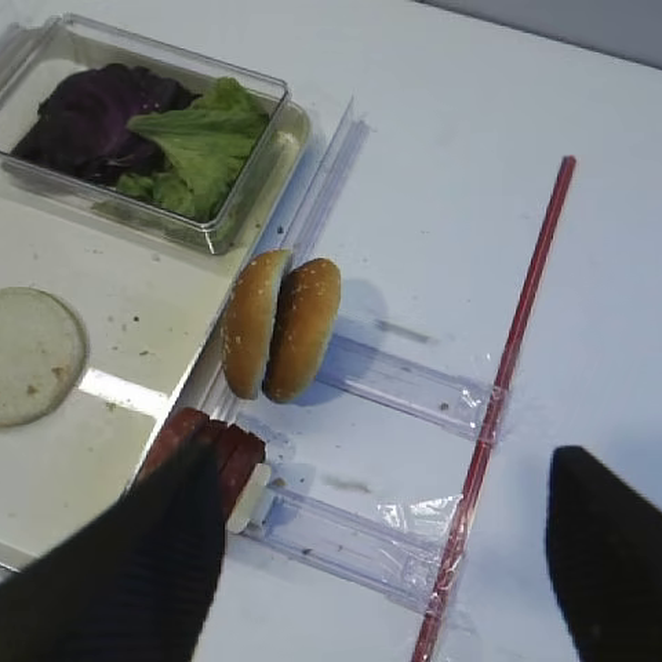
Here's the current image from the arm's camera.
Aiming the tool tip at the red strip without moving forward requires 50 millimeters to the right and 203 millimeters down.
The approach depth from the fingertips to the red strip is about 244 millimeters.
